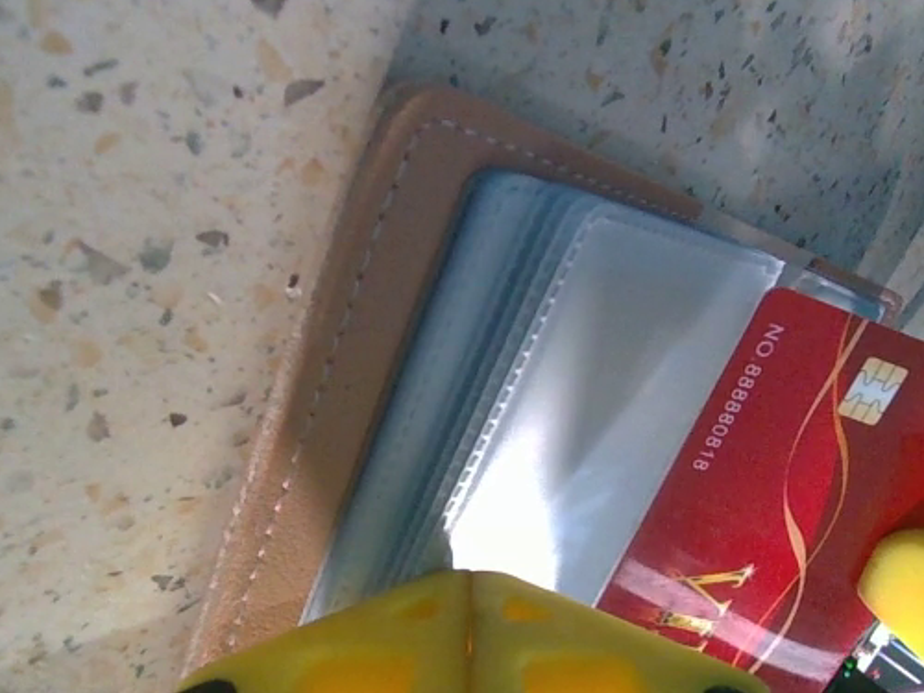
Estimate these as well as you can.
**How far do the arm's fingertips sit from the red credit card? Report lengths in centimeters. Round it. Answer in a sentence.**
The red credit card lies roughly 7 centimetres from the fingertips.

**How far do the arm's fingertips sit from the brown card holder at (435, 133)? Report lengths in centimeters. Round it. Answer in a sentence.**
The brown card holder lies roughly 6 centimetres from the fingertips.

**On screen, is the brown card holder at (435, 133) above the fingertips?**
Yes.

